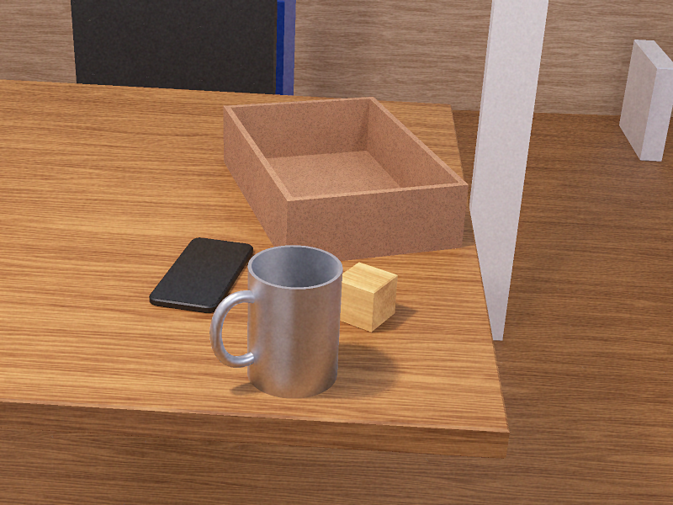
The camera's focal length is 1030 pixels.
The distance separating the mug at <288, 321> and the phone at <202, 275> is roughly 23cm.
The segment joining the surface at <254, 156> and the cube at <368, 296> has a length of 28cm.
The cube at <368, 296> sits 95cm from the camera.
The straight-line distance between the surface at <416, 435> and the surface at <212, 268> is 31cm.
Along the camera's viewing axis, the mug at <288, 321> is 83cm out.
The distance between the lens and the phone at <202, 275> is 103cm.
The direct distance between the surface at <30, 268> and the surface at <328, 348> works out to 36cm.
